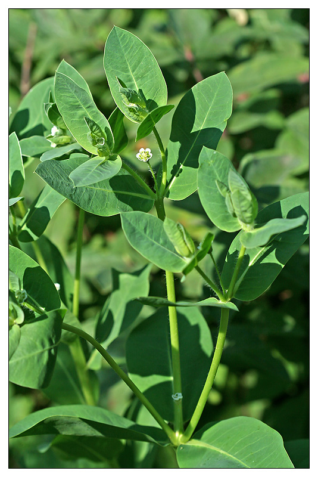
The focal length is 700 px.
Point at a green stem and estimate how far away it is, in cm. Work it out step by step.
Pixel: (209, 376)
Endpoints: (187, 440), (228, 309)
Span in pixels = sqrt((228 - 187)**2 + (440 - 309)**2) = 137 px
Real span ~ 6.7 cm
Distance = focal length * real span / span in pixels = 700 * 6.7 / 137 = 34.2 cm
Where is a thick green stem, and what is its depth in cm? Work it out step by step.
Pixel: (175, 352)
Endpoints: (167, 270), (180, 433)
Span in pixels = sqrt((180 - 167)**2 + (433 - 270)**2) = 164 px
Real span ~ 8.3 cm
Distance = focal length * real span / span in pixels = 700 * 8.3 / 164 = 35.4 cm
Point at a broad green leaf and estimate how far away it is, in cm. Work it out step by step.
Pixel: (84, 424)
Endpoints: (13, 426), (163, 431)
Span in pixels = sqrt((163 - 13)**2 + (431 - 426)**2) = 150 px
Real span ~ 7.4 cm
Distance = focal length * real span / span in pixels = 700 * 7.4 / 150 = 34.5 cm
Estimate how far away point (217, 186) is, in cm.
31.0
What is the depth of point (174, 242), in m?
0.306
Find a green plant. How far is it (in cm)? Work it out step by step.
Pixel: (158, 241)
Endpoints: (116, 30), (178, 465)
Span in pixels = sqrt((178 - 116)**2 + (465 - 30)**2) = 439 px
Real span ~ 21.2 cm
Distance = focal length * real span / span in pixels = 700 * 21.2 / 439 = 33.8 cm
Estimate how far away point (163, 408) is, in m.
0.380
